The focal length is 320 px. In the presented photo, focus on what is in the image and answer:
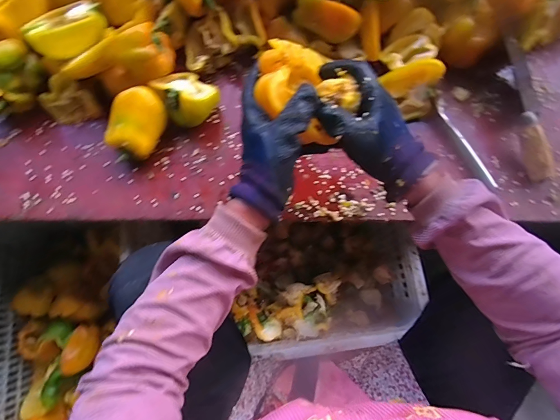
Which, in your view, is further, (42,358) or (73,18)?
(42,358)

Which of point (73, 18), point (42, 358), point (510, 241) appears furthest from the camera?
point (42, 358)

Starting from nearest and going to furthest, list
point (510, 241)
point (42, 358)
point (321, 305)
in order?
point (510, 241), point (321, 305), point (42, 358)

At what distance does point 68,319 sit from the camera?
0.69 meters

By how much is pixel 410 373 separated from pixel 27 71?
0.72m

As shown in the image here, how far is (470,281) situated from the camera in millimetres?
341

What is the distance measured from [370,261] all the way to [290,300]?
223 mm

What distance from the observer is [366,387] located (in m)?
0.46

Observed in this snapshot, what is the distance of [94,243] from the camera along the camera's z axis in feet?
2.54

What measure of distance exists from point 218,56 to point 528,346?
22.18 inches

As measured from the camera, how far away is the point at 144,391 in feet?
0.87

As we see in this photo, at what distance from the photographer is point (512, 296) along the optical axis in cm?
31.7

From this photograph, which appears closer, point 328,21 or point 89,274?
point 328,21

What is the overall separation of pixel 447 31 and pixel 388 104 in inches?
11.06

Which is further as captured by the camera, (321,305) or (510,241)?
(321,305)

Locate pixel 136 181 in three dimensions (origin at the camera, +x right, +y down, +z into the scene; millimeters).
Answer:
(-223, -44, 503)

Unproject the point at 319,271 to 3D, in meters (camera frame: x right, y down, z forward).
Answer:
(0.081, 0.124, 0.657)

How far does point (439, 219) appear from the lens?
321 mm

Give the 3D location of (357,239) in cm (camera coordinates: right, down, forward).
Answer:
(17.3, 6.6, 72.6)

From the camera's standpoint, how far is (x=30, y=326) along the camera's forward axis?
72.6 centimetres

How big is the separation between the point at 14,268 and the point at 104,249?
18.1 centimetres

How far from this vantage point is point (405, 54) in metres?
0.52

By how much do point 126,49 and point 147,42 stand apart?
1.25 inches
